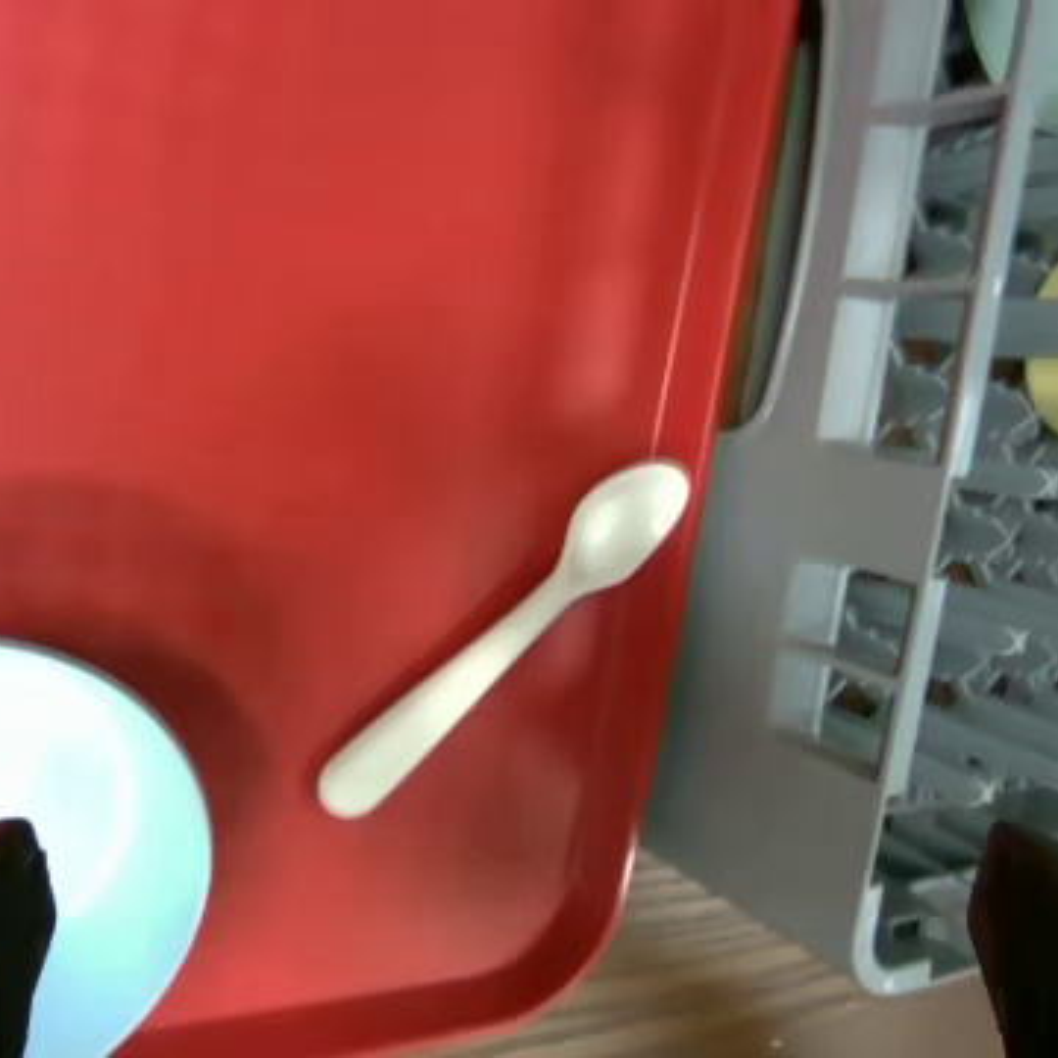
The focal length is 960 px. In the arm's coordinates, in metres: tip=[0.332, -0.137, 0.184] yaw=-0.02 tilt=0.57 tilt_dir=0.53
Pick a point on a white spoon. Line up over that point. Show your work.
White spoon: at (630, 509)
Where the gripper would land: (180, 543)
Offset right in the picture ≈ 0.143 m
Offset up in the picture ≈ 0.002 m
Picture right, in the arm's axes = (cos(yaw), sin(yaw)) = (cos(-0.02), sin(-0.02)) = (1.000, -0.020)
Picture up, in the arm's axes = (-sin(yaw), cos(yaw)) = (0.020, 1.000)
Move = offset right × picture right + offset up × picture up = 0.143 × (1.000, -0.020) + 0.002 × (0.020, 1.000) = (0.143, -0.001) m
Goal = tip + move = (0.332, -0.137) + (0.143, -0.001) = (0.475, -0.138) m
Length of the move = √(0.143² + (-0.001)²) = 0.143 m
Lined up to begin with (within 0.02 m)? 0.143 ≥ 0.02, so no
